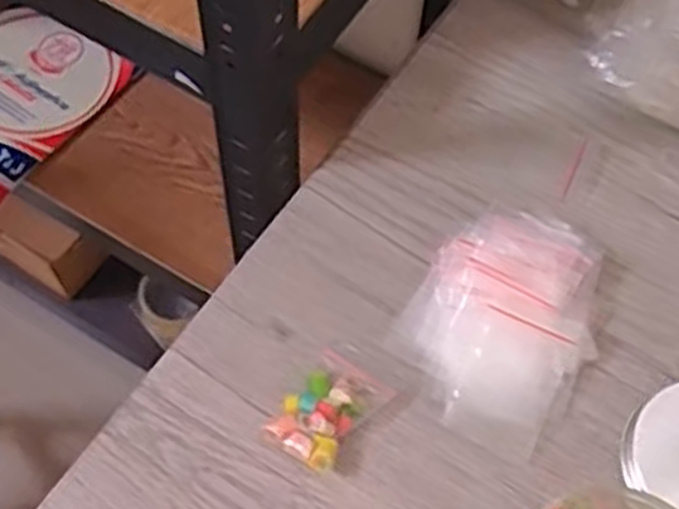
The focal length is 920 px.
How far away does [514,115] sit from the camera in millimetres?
620

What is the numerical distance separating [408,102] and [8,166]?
0.474 metres

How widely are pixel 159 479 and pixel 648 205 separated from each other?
1.127ft

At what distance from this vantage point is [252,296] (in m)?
0.547

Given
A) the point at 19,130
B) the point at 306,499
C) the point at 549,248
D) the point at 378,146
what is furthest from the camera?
the point at 19,130

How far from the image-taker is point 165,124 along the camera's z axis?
955 millimetres

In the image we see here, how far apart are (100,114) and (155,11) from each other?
452 millimetres

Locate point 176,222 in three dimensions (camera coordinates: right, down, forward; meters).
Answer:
(-0.161, -0.032, 0.908)

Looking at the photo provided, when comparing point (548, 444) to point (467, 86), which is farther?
point (467, 86)

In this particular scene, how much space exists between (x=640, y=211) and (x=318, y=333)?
0.730 ft

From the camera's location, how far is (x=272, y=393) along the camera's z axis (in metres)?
0.523

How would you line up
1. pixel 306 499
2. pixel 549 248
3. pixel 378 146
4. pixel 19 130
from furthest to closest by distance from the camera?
pixel 19 130
pixel 378 146
pixel 549 248
pixel 306 499

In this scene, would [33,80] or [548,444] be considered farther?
[33,80]

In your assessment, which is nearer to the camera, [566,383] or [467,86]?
[566,383]

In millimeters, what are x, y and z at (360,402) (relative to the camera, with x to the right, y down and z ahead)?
(12, 82, 510)

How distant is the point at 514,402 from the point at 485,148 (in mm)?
181

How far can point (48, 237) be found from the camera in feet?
3.840

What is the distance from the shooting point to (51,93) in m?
0.960

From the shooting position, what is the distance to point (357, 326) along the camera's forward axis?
538 millimetres

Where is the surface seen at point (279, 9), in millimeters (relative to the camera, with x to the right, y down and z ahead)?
(-32, -130, 486)

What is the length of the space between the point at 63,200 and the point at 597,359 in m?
0.583

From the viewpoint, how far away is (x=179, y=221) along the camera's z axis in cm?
91.0

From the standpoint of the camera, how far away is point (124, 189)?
3.004 ft
